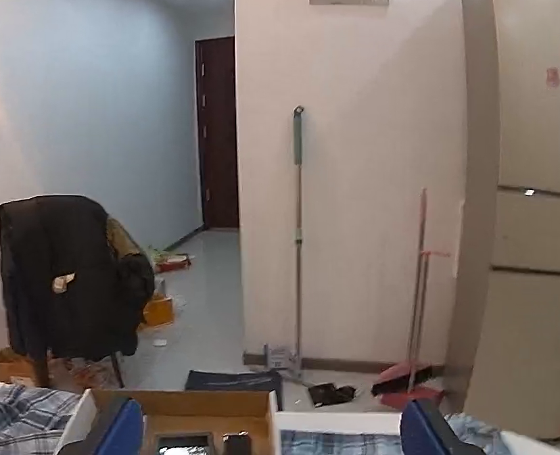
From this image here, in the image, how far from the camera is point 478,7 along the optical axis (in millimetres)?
1153

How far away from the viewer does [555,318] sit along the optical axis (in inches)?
44.20

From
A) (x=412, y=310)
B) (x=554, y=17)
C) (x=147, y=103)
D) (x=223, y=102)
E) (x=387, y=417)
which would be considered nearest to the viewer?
(x=387, y=417)

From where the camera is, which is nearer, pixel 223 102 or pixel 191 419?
pixel 191 419

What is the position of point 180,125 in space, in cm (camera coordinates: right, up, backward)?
(-99.5, 106.4, -409.4)

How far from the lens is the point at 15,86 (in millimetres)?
1860

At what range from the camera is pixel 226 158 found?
4464mm

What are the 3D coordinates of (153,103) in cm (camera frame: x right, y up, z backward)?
(-110.5, 113.3, -349.6)

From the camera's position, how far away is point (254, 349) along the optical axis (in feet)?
6.287

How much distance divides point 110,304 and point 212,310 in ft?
3.746

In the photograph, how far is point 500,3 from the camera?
3.193 feet

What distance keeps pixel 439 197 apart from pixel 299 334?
0.852m

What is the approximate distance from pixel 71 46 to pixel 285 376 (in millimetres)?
2393

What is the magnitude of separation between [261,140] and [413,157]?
24.39 inches

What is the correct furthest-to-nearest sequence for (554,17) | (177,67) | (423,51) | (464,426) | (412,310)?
(177,67)
(412,310)
(423,51)
(554,17)
(464,426)

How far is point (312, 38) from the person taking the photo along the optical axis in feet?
5.178

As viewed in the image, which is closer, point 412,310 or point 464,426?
point 464,426

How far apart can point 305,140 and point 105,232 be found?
86.2cm

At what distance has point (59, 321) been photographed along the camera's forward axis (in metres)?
1.415

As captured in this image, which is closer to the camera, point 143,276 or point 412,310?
point 143,276

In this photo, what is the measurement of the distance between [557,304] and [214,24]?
4.217 m

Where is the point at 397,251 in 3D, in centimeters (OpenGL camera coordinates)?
(48.5, -9.3, -167.6)

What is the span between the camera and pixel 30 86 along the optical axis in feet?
6.484
